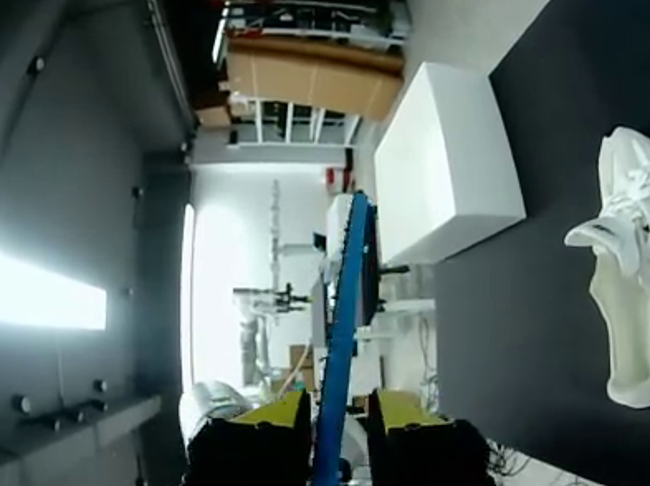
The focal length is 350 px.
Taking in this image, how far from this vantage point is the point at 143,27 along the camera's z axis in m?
2.85

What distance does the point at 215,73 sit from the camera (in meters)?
4.47

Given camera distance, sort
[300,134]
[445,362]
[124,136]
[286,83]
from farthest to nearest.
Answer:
[300,134] → [124,136] → [286,83] → [445,362]

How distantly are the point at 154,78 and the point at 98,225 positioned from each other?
186.0 cm

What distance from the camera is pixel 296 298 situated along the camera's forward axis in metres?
1.79

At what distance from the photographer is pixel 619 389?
0.20 metres

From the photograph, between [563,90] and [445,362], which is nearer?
[563,90]

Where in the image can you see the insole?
(343, 323)

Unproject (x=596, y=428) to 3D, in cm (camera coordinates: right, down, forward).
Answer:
(35.5, 23.9, 30.7)

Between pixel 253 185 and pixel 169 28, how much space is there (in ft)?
8.52

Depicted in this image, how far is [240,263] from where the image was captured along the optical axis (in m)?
4.82

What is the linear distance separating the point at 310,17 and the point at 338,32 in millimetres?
315

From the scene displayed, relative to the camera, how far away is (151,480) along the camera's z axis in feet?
12.69

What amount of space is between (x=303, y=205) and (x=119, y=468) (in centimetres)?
449.3

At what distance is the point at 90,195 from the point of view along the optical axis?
127.18 inches

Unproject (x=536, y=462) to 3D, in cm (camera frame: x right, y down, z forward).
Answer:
(99.4, 102.3, 118.5)

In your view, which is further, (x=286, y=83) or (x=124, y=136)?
(x=124, y=136)

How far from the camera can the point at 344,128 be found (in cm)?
501.5
